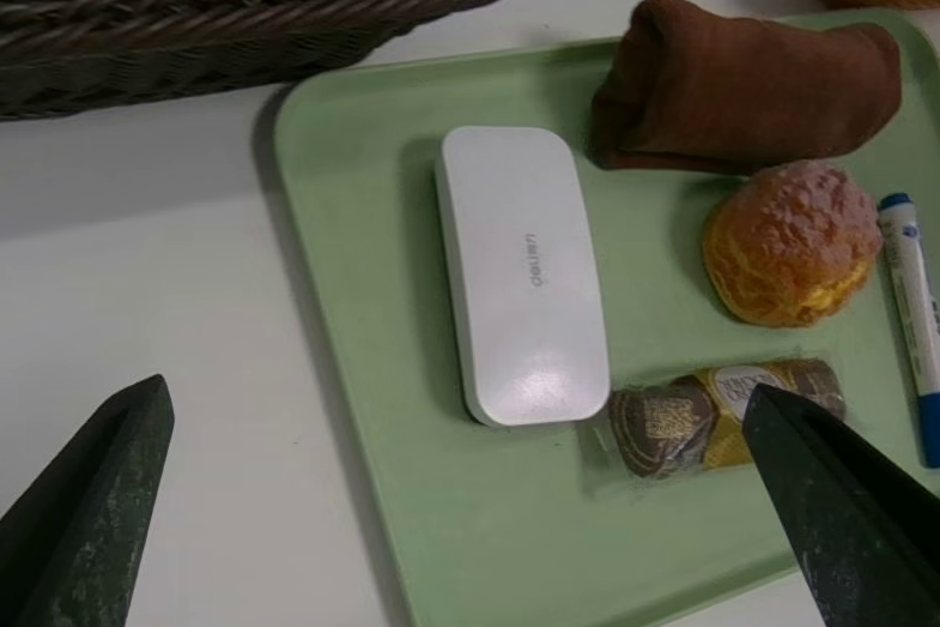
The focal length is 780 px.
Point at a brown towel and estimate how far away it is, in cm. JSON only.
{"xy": [734, 95], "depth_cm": 32.6}
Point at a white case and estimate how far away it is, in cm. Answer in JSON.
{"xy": [510, 193], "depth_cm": 32.4}
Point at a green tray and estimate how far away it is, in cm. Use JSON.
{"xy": [558, 556], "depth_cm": 33.2}
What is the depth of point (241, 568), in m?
0.300
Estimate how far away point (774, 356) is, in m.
0.379
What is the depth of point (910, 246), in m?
0.393
